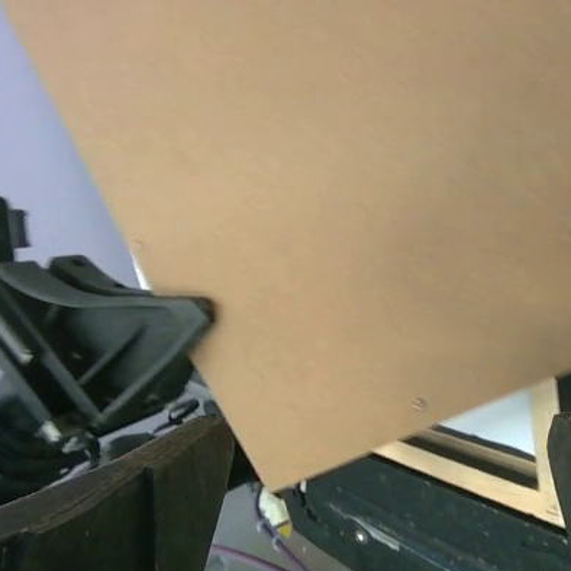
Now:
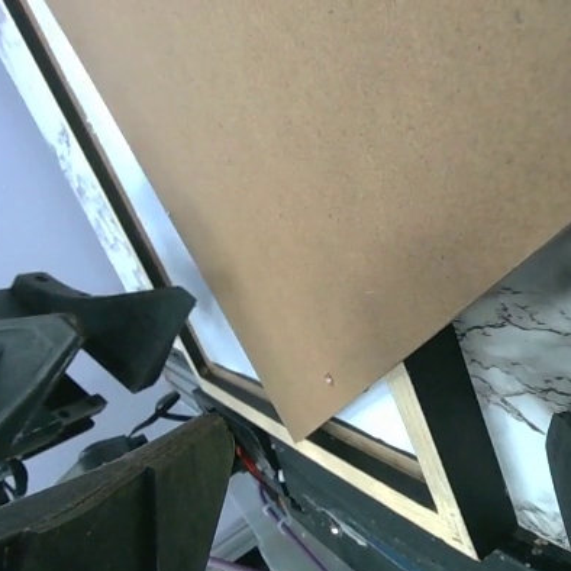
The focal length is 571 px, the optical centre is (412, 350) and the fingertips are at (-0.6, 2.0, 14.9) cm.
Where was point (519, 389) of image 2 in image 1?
out of view
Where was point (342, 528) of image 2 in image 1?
[371, 533]
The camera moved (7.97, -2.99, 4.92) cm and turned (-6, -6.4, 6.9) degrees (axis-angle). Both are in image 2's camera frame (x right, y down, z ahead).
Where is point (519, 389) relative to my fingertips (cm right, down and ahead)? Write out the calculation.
In image 1: out of view, so can't triangulate
Estimated depth ~ 16.1 cm
Right of the camera = (x - centre x) * depth / focal length = (519 - 412) * 16.1 / 571 = 3.0 cm
Down from the camera = (y - centre y) * depth / focal length = (389 - 350) * 16.1 / 571 = 1.1 cm
Offset = (right, down, depth) - fingertips = (3.0, 1.1, 16.1) - (-0.6, 2.0, 14.9) = (3.6, -0.9, 1.2) cm
Between the fingers? maybe
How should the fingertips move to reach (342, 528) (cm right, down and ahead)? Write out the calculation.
In image 1: (371, 533)
Lens distortion: small
With the camera's turn undone = (371, 533) rotated by (6, 6.4, -6.9) degrees = (453, 469)
Parallax in x = 453 - 342 = 111 px
Pixels from centre = 453 - 412 = 41 px
Depth = (focal length * move right - pixels from centre * move ahead) / parallax = (571 * 7.97 - 41 * 4.92) / 111 = (4550.87 - 201.72) / 111 = 4349.15 / 111 = 39.2 cm
Right of the camera = (x - centre x) * depth / focal length = (342 - 412) * 39.2 / 571 = -4.8 cm
Down from the camera = (y - centre y) * depth / focal length = (528 - 350) * 39.2 / 571 = 12.2 cm
Offset = (right, down, depth) - fingertips = (-4.8, 12.2, 39.2) - (-0.6, 2.0, 14.9) = (-4.2, 10.2, 24.3) cm
Between the fingers? no
